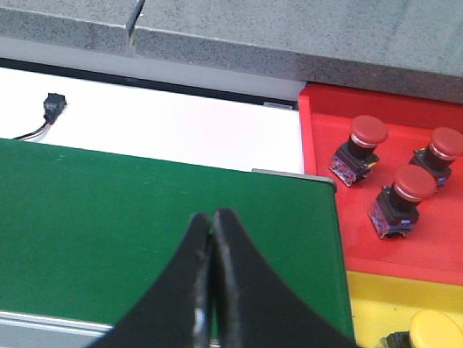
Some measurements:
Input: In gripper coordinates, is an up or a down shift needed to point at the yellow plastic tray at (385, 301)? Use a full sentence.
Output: To aim directly at the yellow plastic tray at (385, 301), the end effector must shift, in its own frame, down.
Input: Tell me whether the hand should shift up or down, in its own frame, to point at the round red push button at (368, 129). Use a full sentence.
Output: For pointing at the round red push button at (368, 129), the required vertical shift in the gripper frame is down.
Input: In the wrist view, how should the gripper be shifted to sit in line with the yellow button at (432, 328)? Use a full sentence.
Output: The alignment correction needed for the yellow button at (432, 328) in the end effector's frame is 5.9 inches right and 6.4 inches down.
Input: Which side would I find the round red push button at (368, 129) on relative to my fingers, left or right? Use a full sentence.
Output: To line up with the round red push button at (368, 129), the gripper must shift right.
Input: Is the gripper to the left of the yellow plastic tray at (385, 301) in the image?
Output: Yes
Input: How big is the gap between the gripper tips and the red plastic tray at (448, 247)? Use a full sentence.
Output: Measured from the fingertips, the red plastic tray at (448, 247) is 16.0 inches away.
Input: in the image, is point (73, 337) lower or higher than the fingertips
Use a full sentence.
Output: Point (73, 337) is lower in the image.
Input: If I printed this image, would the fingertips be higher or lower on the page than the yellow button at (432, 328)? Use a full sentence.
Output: In the image, the fingertips appear higher than the yellow button at (432, 328).
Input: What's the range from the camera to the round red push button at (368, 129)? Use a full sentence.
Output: From the viewpoint of this photo, the round red push button at (368, 129) is 17.2 inches away.
